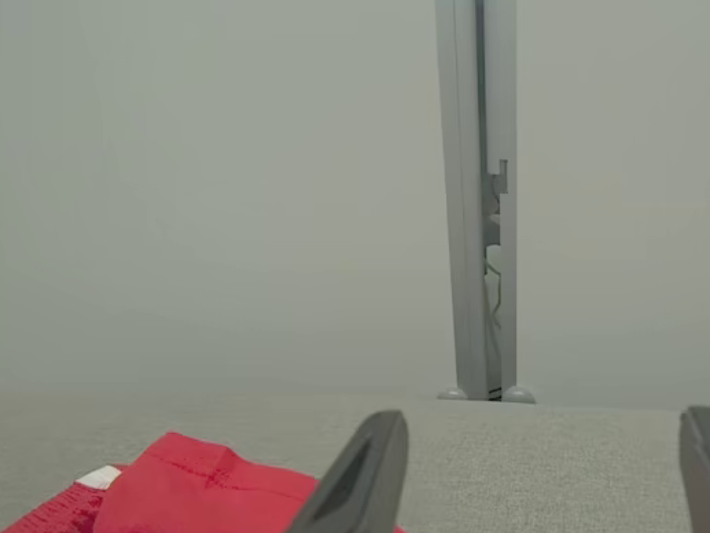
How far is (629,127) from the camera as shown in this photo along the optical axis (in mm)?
650

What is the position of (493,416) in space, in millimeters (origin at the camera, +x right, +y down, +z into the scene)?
(91, 102, 448)

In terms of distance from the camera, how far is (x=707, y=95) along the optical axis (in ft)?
2.01

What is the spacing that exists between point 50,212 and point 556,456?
2.343ft

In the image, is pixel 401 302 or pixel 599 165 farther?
pixel 401 302

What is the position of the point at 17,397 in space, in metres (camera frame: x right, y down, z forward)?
(-0.243, 0.099, 0.566)

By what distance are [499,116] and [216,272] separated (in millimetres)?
377

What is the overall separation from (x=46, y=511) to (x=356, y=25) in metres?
0.54

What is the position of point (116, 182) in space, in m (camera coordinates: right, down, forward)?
(-0.261, -0.092, 0.859)

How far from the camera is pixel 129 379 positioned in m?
0.94

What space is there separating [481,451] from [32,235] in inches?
27.75

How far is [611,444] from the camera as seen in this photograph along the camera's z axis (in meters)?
0.40

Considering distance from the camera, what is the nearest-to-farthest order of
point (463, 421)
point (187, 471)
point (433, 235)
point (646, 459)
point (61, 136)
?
point (187, 471)
point (646, 459)
point (463, 421)
point (433, 235)
point (61, 136)

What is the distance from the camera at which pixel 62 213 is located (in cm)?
89.8

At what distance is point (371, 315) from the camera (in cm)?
80.4

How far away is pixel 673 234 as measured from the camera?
66.3 cm

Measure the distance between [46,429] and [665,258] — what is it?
1.842ft

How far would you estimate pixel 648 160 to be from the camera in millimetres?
651

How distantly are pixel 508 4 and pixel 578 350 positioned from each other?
14.71 inches

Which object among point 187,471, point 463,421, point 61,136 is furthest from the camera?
point 61,136

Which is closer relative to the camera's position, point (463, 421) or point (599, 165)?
point (463, 421)

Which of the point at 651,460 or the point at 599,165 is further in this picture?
the point at 599,165

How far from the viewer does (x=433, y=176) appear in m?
0.73
